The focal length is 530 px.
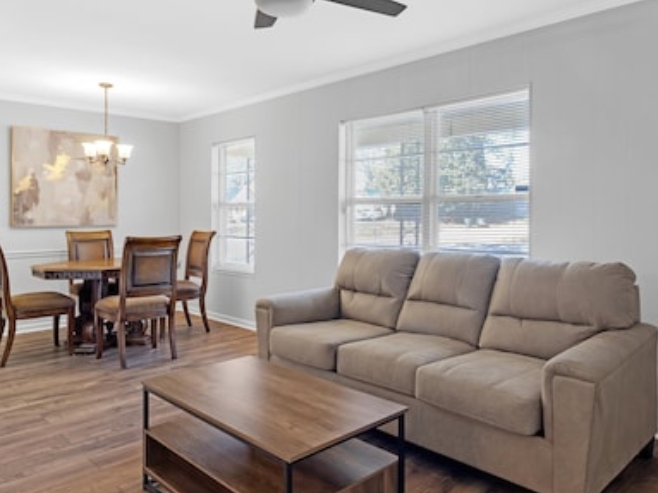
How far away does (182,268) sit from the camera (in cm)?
667

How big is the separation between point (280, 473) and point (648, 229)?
88.7 inches

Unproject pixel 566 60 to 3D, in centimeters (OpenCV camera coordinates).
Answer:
(144, -113, 305)

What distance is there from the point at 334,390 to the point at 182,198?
5.03 metres

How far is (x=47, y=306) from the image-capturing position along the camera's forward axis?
15.3 ft

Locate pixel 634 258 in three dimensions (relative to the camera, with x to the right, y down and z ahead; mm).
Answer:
(1706, 66, 2833)

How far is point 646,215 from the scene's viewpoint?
2.77m

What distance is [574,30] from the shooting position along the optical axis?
2.99 m

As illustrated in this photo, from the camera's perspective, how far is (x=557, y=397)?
1999mm

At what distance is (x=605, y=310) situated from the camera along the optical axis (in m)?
2.49

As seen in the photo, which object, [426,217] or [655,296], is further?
[426,217]

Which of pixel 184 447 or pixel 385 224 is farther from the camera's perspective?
pixel 385 224

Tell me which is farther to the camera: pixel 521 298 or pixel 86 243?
pixel 86 243

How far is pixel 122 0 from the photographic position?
3104 mm

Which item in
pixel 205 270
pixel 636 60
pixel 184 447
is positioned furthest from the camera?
pixel 205 270

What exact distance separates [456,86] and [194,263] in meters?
3.38

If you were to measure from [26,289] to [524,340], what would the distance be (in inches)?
199

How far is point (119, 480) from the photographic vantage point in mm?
2568

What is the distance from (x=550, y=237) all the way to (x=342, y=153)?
2.04m

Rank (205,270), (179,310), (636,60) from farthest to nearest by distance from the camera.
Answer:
(179,310) → (205,270) → (636,60)

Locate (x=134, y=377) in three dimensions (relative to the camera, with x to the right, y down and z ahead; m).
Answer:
(-1.43, 0.96, 4.17)

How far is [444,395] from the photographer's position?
2373 mm

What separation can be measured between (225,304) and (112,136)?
2.31 meters
